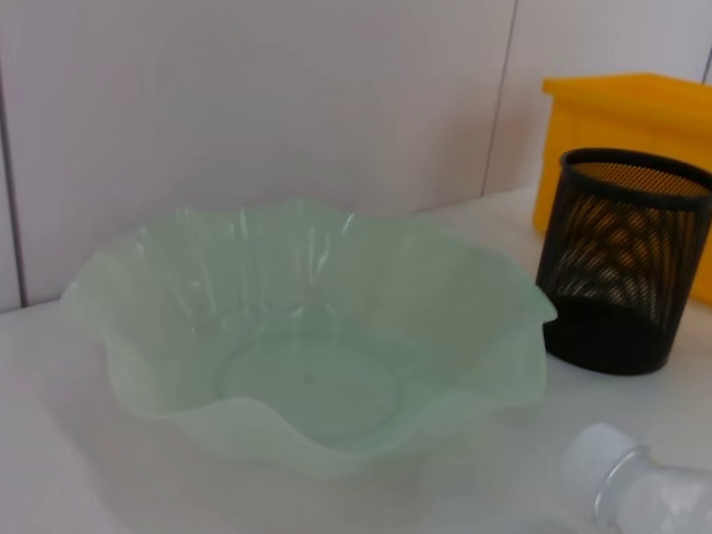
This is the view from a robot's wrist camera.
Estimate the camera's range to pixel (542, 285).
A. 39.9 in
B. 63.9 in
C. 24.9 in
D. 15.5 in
D
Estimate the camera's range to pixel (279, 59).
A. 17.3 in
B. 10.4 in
A
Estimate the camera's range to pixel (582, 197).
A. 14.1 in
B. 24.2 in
A
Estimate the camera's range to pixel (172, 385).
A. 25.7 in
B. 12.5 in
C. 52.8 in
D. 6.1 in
B
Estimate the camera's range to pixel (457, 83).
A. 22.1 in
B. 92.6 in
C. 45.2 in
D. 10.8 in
A
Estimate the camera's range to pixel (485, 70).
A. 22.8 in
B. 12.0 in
A
